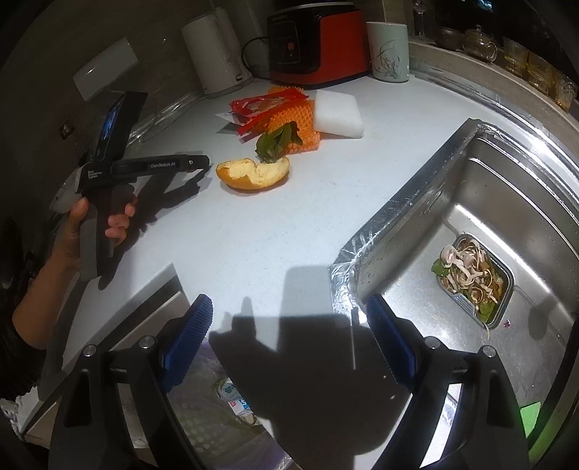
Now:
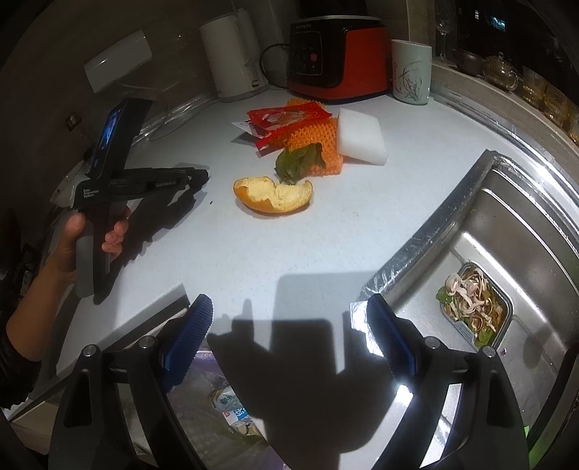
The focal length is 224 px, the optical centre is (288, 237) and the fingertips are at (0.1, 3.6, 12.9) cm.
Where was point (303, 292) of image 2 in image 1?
[283, 259]
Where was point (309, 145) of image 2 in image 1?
[285, 124]
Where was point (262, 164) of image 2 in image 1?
[244, 148]
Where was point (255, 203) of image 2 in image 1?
[235, 181]
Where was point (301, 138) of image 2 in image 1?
[280, 120]
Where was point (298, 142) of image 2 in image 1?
[277, 124]
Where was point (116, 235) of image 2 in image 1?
[119, 219]
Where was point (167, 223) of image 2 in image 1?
[162, 207]
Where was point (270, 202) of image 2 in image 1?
[249, 178]
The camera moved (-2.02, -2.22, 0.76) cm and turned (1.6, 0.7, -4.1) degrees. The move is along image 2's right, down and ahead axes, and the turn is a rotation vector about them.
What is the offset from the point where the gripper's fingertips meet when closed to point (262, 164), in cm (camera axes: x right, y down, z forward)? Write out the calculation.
Same point in image 1: (244, 148)
Lens distortion: too large to triangulate
Depth by eye ≈ 28.8 cm
Right of the camera ≈ -3.6 cm
Down from the camera ≈ -9.8 cm
Offset = (right, down, depth) - fingertips = (-3.6, -9.8, 28.8) - (0.1, 3.6, 12.9) = (-3.7, -13.4, 15.9) cm
Would the fingertips close on that exact spot? no
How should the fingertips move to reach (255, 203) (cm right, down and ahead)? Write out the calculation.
Same point in image 1: (235, 181)
Lens distortion: too large to triangulate
Depth by eye ≈ 21.7 cm
Right of the camera = (x - centre x) × depth / focal length = (255 - 288) × 21.7 / 224 = -3.2 cm
Down from the camera = (y - centre y) × depth / focal length = (203 - 237) × 21.7 / 224 = -3.3 cm
Offset = (right, down, depth) - fingertips = (-3.2, -3.3, 21.7) - (0.1, 3.6, 12.9) = (-3.3, -6.9, 8.8) cm
Would the fingertips close on that exact spot? no
